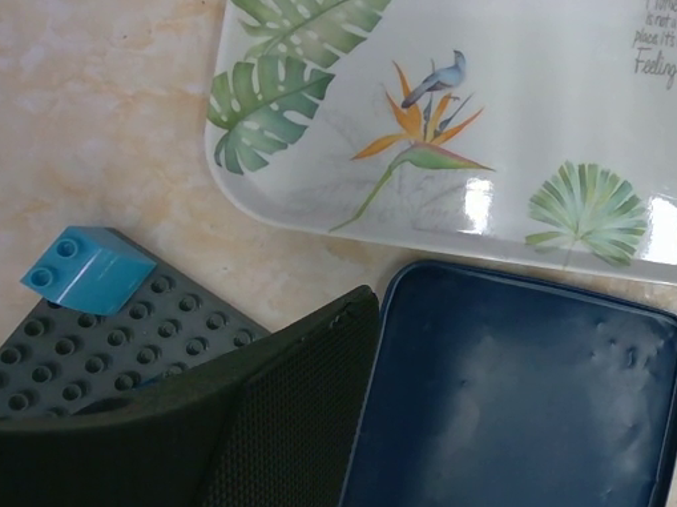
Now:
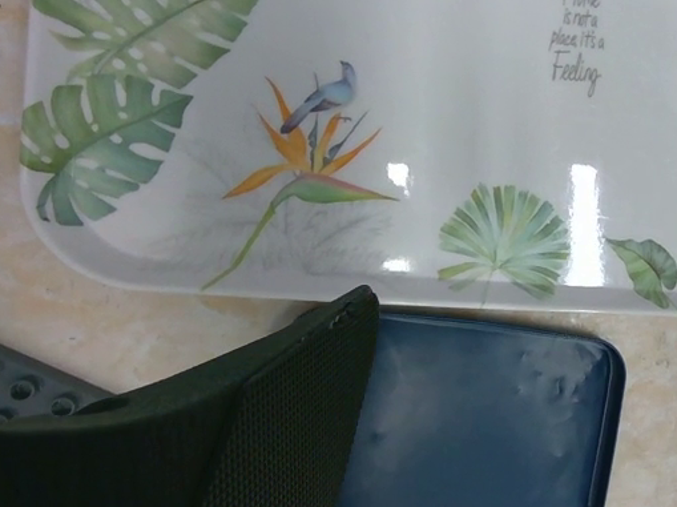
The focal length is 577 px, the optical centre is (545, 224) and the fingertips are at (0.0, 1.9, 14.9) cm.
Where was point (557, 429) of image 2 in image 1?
[629, 399]
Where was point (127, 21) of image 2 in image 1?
[291, 15]
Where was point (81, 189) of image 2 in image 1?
[245, 146]
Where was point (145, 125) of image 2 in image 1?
[297, 97]
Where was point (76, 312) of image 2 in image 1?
[230, 246]
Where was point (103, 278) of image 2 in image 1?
[257, 216]
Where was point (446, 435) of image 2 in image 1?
[524, 392]
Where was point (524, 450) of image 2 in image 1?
[597, 416]
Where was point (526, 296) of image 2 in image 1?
[605, 265]
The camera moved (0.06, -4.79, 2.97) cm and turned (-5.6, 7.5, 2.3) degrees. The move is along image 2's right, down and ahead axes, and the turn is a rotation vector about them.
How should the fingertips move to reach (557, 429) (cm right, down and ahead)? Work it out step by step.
In image 1: (629, 399)
Lens distortion: small
Corrected for the turn = (629, 399) rotated by (5.6, -7.5, -2.3) degrees = (557, 336)
Shift in y = 336 − 429 = -93 px
Pixels from centre = 336 − 224 = 112 px
Depth = (focal length × move down − pixels from centre × move ahead) ÷ shift = (577 × (-4.79) − 112 × 2.97) ÷ (-93) = (-2763.83 − 332.64) ÷ (-93) = -3096.47 ÷ (-93) = 33.3 cm
Right of the camera = (x − centre x) × depth ÷ focal length = (557 − 545) × 33.3 ÷ 577 = 0.7 cm
Down from the camera = (y − centre y) × depth ÷ focal length = (429 − 224) × 33.3 ÷ 577 = 11.8 cm
Offset = (right, down, depth) − fingertips = (0.7, 11.8, 33.3) − (0.0, 1.9, 14.9) = (0.7, 9.9, 18.4) cm
Is that point where the fingertips would close? no
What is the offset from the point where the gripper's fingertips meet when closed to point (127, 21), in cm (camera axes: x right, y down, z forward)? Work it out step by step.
In image 1: (291, 15)
Lens distortion: small
Corrected for the turn = (291, 15) rotated by (5.6, -7.5, -2.3) degrees = (170, -56)
Shift in y = -56 − 21 = -77 px
Pixels from centre = -56 − 224 = -280 px
Depth = (focal length × move down − pixels from centre × move ahead) ÷ shift = (577 × (-4.79) − (-280) × 2.97) ÷ (-77) = (-2763.83 − (-831.6)) ÷ (-77) = -1932.23 ÷ (-77) = 25.1 cm
Right of the camera ≈ -18.5 cm
Down from the camera ≈ -8.9 cm
Offset = (right, down, depth) − fingertips = (-18.5, -8.9, 25.1) − (0.0, 1.9, 14.9) = (-18.5, -10.8, 10.2) cm
Is that point where the fingertips would close? no
